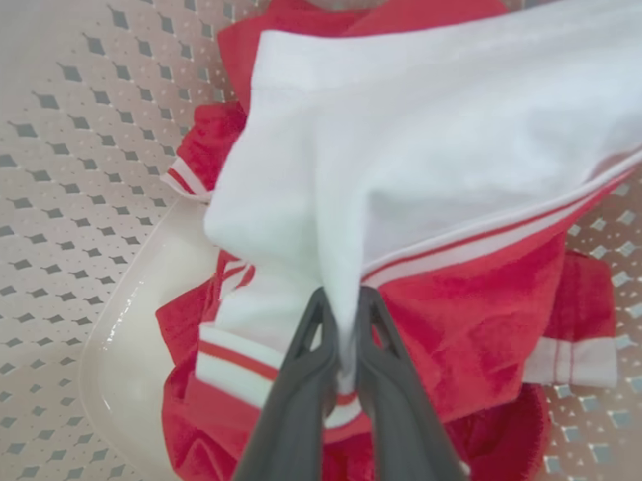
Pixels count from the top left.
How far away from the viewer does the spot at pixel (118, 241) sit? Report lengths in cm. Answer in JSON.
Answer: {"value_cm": 23.2}
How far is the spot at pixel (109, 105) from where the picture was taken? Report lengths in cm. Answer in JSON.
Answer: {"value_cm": 18.1}
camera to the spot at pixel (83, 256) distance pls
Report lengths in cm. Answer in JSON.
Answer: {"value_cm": 21.7}
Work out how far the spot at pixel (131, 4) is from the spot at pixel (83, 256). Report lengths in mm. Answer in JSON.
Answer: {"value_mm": 125}
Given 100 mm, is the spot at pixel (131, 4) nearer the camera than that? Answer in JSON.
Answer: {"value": false}
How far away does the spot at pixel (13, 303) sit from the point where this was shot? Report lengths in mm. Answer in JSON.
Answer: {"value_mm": 194}
